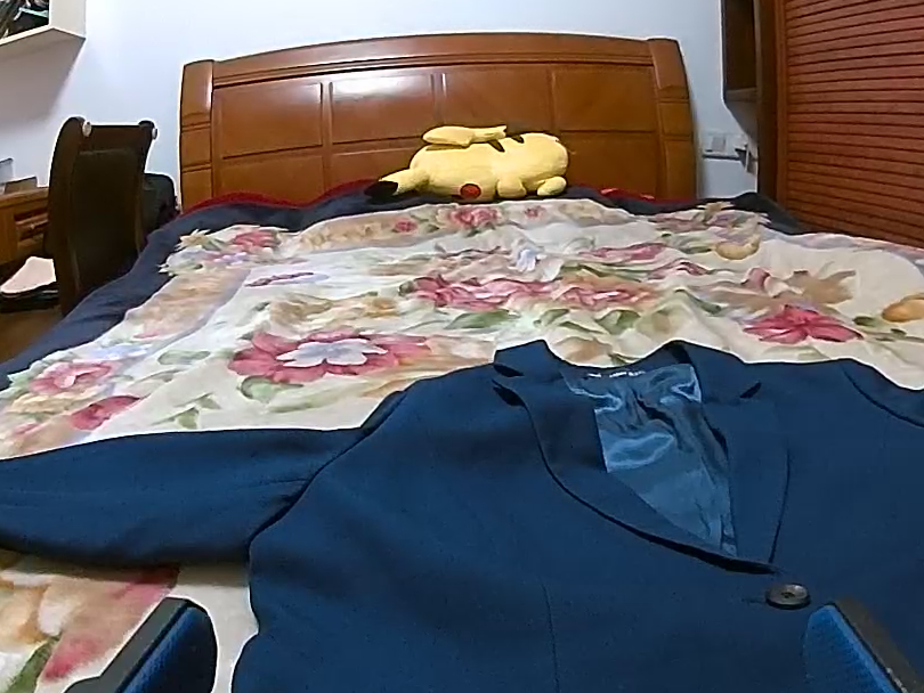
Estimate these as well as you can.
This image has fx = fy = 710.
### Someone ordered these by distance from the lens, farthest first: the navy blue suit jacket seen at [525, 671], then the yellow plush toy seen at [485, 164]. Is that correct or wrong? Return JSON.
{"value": "wrong"}

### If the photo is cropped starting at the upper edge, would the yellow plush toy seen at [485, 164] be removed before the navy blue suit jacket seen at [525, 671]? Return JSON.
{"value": "yes"}

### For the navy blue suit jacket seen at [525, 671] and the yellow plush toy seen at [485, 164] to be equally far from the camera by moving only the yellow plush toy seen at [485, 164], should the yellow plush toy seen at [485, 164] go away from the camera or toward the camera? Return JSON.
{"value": "toward the camera"}

